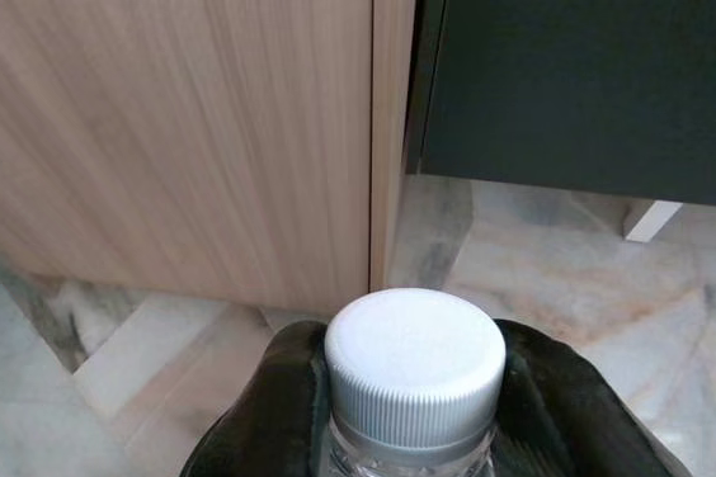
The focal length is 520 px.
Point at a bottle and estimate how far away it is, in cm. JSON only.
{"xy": [401, 450], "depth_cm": 7.7}
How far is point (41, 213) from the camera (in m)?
0.604
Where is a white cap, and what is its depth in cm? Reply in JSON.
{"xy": [417, 355], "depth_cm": 7.7}
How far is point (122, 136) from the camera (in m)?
0.446
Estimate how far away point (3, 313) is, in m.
0.879
